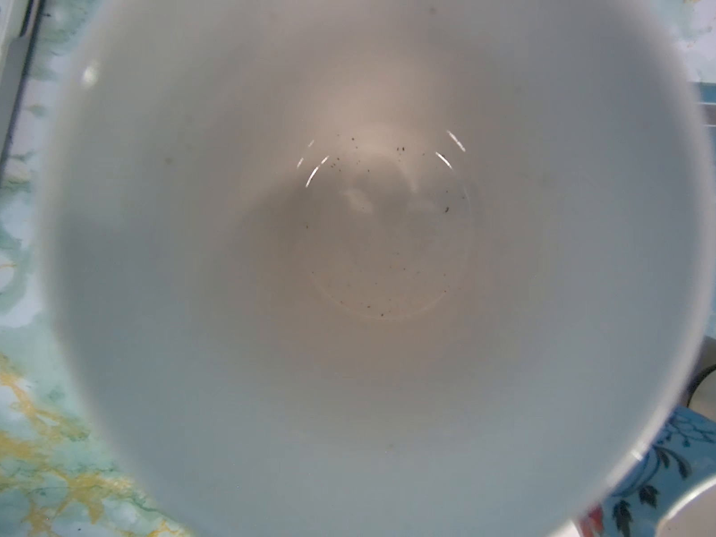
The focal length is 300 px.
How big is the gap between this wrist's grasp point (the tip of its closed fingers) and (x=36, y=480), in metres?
0.269

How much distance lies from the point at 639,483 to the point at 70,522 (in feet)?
1.080

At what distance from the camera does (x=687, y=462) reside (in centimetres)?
10.0

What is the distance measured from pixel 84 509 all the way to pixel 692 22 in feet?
1.663

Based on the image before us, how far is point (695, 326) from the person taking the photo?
0.153ft

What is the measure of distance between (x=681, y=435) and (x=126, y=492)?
1.030 feet

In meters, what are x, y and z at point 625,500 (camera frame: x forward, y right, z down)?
(0.109, 0.102, 0.083)

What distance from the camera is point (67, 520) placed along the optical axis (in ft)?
0.766

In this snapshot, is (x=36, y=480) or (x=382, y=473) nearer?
(x=382, y=473)

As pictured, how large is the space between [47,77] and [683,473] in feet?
1.212

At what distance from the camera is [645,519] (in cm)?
10.1

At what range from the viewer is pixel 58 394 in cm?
22.4

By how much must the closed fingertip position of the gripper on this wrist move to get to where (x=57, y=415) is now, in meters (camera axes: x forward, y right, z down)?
(0.129, -0.203, 0.044)

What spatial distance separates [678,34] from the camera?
168mm

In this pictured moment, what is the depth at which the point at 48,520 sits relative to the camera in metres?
0.234

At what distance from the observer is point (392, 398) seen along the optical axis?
90mm

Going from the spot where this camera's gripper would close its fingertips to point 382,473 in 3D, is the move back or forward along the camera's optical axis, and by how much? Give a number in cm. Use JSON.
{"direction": "back", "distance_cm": 2.7}

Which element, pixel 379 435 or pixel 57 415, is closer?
pixel 379 435

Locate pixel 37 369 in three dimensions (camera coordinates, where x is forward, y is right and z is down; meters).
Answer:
(0.223, -0.204, 0.060)

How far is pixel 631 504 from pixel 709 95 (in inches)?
9.60

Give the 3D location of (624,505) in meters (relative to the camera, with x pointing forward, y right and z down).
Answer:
(0.109, 0.101, 0.084)

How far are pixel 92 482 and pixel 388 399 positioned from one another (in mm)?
248

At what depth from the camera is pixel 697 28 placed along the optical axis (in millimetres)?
167
